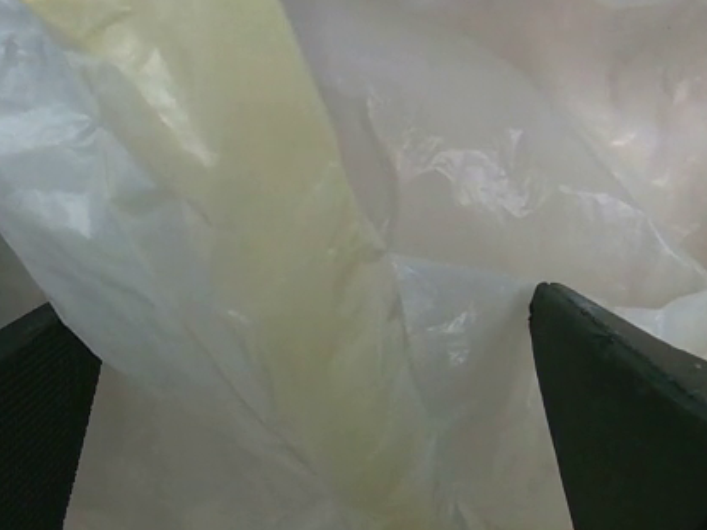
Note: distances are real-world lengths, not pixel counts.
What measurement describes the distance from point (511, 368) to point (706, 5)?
4.32 inches

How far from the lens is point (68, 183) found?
0.082 m

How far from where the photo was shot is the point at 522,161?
7.30 inches

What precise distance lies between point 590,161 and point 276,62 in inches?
5.01

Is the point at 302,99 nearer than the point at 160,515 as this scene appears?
Yes

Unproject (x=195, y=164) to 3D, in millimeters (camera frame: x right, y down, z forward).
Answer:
(-18, -11, 81)

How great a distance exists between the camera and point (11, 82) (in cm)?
7.7

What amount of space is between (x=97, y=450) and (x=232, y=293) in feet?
0.277

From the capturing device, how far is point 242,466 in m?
0.158

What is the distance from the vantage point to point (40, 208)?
0.083 meters

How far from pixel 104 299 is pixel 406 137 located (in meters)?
0.108

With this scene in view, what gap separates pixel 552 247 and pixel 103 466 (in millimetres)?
113

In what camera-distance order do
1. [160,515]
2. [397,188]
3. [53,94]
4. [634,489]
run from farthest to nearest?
[397,188] → [160,515] → [634,489] → [53,94]

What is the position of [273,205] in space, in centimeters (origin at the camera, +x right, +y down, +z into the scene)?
(-1.0, -0.7, 8.7)

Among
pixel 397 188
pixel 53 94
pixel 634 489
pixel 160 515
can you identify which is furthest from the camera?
pixel 397 188

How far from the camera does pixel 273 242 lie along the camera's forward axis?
0.293ft

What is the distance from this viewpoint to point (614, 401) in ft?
0.363

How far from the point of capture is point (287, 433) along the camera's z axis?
10.3 cm

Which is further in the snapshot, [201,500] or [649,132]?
[649,132]

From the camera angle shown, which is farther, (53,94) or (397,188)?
(397,188)

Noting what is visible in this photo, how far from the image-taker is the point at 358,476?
11.4 cm

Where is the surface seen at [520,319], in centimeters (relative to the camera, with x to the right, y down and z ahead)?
(3.7, 1.2, 16.7)
